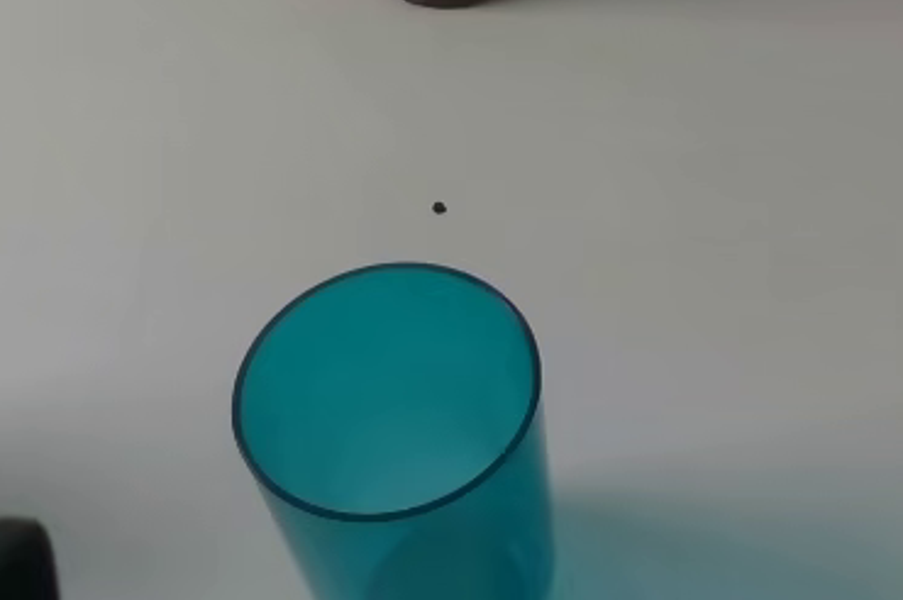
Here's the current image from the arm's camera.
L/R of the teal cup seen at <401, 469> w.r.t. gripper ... Left.
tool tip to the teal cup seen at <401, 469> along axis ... 247 millimetres.
